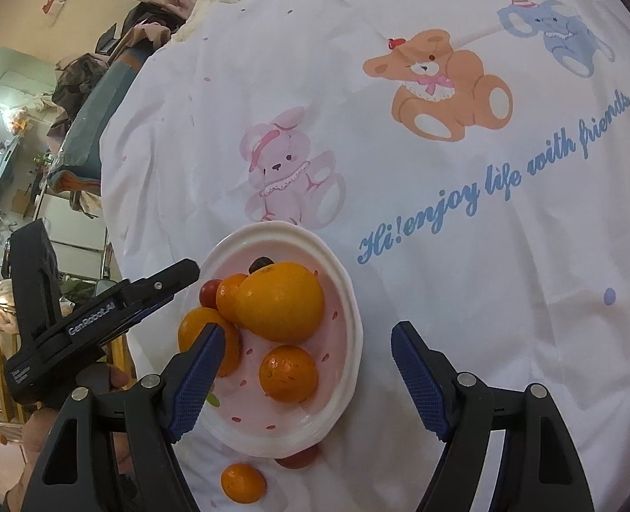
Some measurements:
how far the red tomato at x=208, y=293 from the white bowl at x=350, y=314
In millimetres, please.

139 millimetres

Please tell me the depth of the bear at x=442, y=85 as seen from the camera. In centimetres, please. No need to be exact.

17 centimetres

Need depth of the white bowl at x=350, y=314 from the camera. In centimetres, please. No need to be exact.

17 centimetres

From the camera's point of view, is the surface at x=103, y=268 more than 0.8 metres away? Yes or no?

Yes

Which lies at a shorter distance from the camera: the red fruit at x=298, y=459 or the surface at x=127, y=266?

The red fruit at x=298, y=459

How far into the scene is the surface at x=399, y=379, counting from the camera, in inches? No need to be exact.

6 inches

